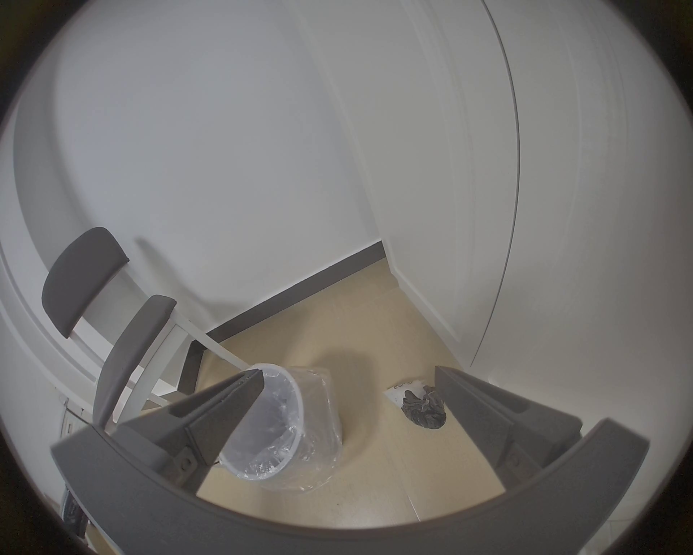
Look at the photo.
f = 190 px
Q1. camera distance: the spot at pixel 316,143 less than the spot at pixel 384,427? Return a boolean.
A1. False

Q2. camera distance: the spot at pixel 318,290 less than the spot at pixel 495,272? Return a boolean.
A2. False

Q3. camera distance: the spot at pixel 441,417 less than the spot at pixel 291,257? Return a boolean.
A3. True

Q4. please estimate depth for the spot at pixel 292,228
(in centimeters)
A4. Depth: 64.3 centimeters.

Q5. What's the as-the-crow-flies distance from the spot at pixel 291,257 to the spot at pixel 318,290 (centimeters)?
A5. Close to 20.2 centimeters.

Q6. What is the true 3D distance from the spot at pixel 316,143 to the spot at pixel 495,272 (centimeters)?
A6. That's roughly 59.5 centimeters.

